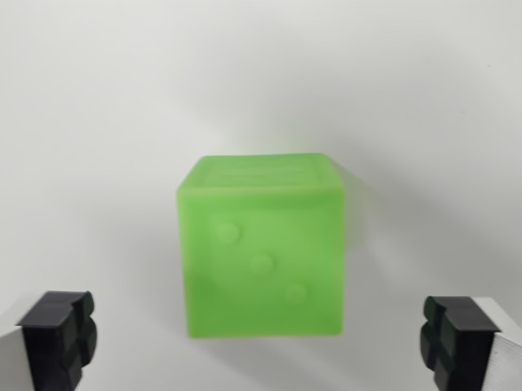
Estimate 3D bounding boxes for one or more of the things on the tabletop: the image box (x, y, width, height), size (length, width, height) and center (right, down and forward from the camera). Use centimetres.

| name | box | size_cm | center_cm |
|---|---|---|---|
| green cube | [177, 154, 168, 183] | [5.3, 5.1, 5.3] | [0.1, 1.4, 15.6] |

